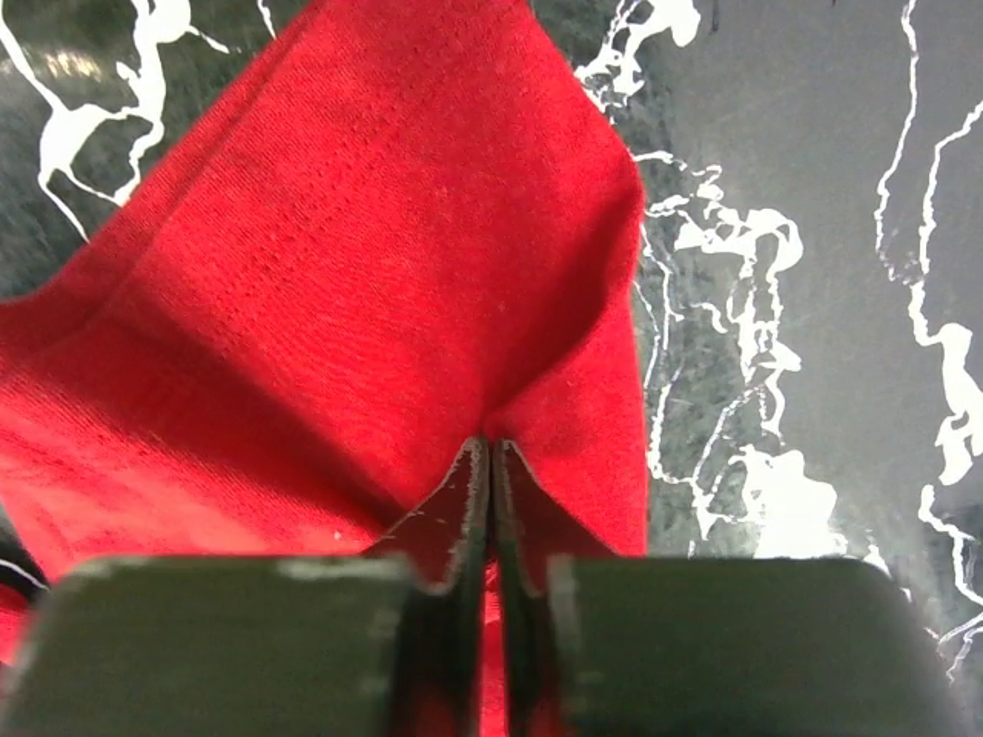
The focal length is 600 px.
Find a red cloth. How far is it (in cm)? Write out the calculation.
Pixel: (374, 267)
Edge pixels: (30, 296), (633, 269)
Size in pixels = √((633 − 30)² + (296 − 269)²) = 604 px
Real size ≈ 12.7 cm
Distance = focal length × real size / size in pixels = 600 × 12.7 / 604 = 12.6 cm
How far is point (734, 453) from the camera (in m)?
0.164
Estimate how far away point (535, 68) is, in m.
0.119
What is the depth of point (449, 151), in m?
0.123
